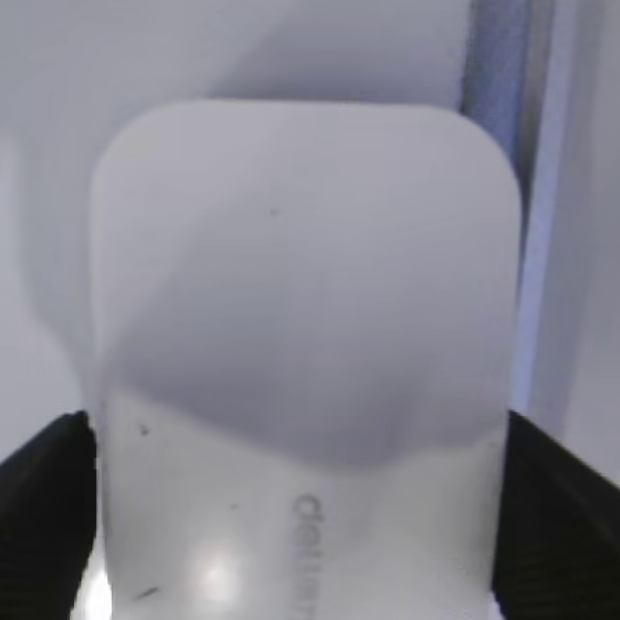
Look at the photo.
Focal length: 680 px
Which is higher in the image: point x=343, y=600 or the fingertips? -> the fingertips
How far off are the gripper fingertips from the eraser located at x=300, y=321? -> approx 3.1 centimetres
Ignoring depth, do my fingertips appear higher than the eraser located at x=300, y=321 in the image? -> no
